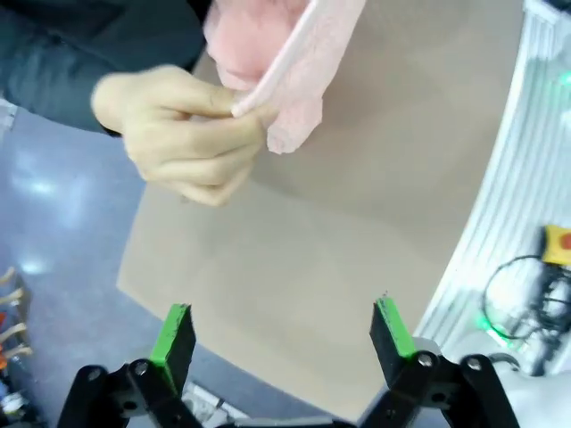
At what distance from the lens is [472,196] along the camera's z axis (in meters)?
0.488

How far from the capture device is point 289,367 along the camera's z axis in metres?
0.570

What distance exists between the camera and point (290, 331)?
22.37 inches

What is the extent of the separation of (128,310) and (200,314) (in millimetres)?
1353

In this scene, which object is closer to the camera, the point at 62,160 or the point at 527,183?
the point at 527,183

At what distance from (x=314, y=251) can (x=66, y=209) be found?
195.9 cm

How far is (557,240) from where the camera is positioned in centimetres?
51.5

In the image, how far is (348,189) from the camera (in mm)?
540

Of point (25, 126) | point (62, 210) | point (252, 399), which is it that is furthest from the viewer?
point (25, 126)

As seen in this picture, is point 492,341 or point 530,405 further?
point 492,341

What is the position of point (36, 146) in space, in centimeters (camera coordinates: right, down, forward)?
(-190.4, -55.3, 191.9)

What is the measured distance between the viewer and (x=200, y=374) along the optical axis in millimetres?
1520

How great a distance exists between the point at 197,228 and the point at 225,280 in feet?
0.370

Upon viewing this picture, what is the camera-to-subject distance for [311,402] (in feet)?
1.842

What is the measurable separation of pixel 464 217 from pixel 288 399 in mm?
1304

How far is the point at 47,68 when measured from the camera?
0.890 ft

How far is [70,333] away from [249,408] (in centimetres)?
140.0

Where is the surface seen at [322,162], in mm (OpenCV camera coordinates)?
(66, -97, 551)

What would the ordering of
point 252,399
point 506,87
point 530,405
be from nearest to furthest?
point 530,405 → point 506,87 → point 252,399

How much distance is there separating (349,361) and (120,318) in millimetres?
1634

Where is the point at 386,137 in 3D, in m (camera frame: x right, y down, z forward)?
(0.174, -0.138, 0.523)

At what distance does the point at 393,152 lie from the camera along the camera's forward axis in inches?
20.50

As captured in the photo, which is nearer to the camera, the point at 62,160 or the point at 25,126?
the point at 62,160
